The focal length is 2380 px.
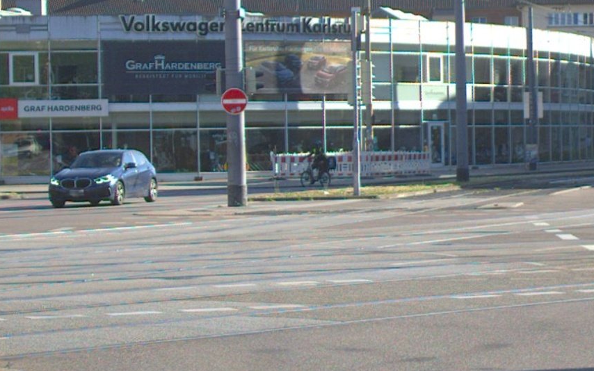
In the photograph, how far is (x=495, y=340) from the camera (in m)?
18.4

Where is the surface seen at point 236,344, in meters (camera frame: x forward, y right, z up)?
(18.17, -0.46, -1.21)

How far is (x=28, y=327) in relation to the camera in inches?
777

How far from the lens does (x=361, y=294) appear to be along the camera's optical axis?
2351cm

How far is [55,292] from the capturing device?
24562 mm

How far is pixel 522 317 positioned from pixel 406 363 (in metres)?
3.75

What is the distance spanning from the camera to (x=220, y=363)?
16630 mm

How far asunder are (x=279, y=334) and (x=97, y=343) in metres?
1.59

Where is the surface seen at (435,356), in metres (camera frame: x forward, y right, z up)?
(17.33, 1.01, -1.24)

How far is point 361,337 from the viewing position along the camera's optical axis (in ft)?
61.0

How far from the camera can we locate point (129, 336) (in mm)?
18708

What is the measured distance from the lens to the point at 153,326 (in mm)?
19700

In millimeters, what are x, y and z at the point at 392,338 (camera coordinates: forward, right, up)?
(18732, 752, -1199)

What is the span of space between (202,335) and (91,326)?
4.32 feet

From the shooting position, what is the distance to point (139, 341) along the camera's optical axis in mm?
18242

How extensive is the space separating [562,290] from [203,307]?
3.85m
